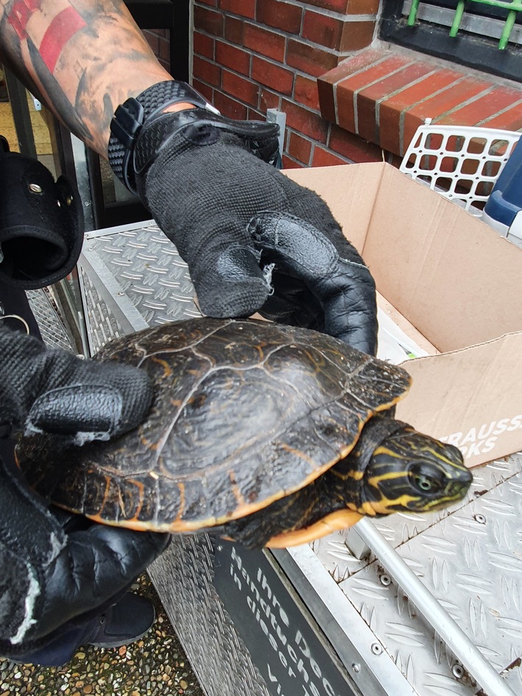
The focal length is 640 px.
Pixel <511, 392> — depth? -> 427 mm.
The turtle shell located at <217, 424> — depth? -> 338 mm.
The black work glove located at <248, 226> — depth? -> 404 mm.
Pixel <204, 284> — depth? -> 392 mm.
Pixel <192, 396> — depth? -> 345 mm.
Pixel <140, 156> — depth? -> 437 mm.
